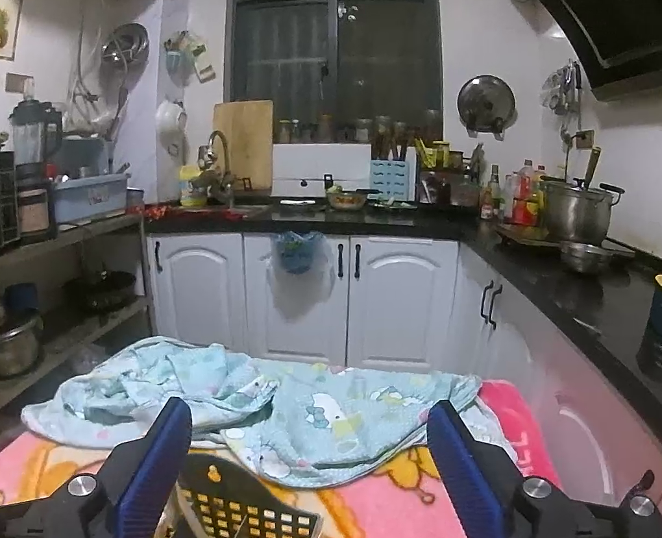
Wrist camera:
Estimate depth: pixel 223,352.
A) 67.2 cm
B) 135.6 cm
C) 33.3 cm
A)
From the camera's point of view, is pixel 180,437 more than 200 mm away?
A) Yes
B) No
B)
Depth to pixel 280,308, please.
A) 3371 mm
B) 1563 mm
B)
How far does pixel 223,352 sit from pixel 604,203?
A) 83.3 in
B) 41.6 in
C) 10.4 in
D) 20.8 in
B)
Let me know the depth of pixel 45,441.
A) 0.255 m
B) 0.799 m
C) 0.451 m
C)
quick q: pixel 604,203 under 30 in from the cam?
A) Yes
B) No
B)
